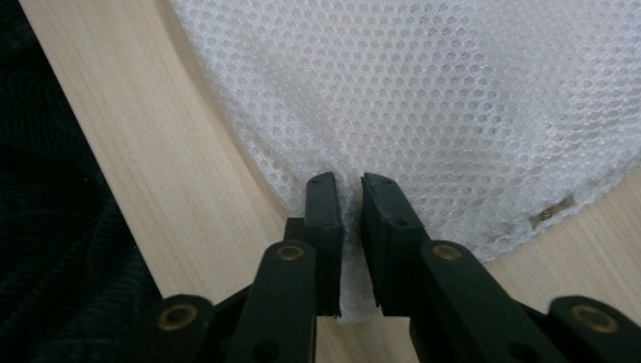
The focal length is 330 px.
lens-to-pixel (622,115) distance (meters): 0.100
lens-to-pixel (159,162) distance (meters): 0.121
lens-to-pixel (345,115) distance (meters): 0.103
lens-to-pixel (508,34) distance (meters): 0.112
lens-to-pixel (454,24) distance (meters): 0.104
